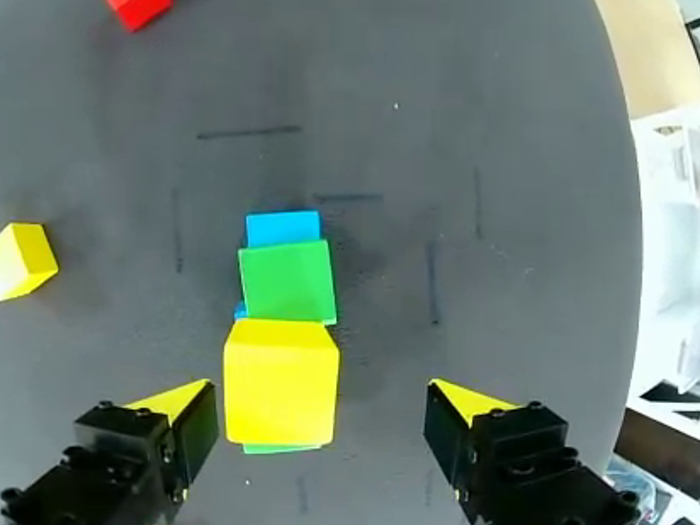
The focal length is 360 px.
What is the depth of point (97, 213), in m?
0.157
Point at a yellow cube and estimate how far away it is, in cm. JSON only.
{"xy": [279, 362], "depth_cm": 8.9}
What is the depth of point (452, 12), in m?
0.182
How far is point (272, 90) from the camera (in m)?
0.169
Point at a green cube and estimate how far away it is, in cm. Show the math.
Position in the image: (286, 279)
Endpoints: (244, 291), (331, 281)
Size in the image = √((331 - 244)² + (291 - 281)²) = 88 px
Real size ≈ 3.0 cm
Distance from the camera = focal length · real size / size in the image = 360 · 3.0 / 88 = 12.3 cm
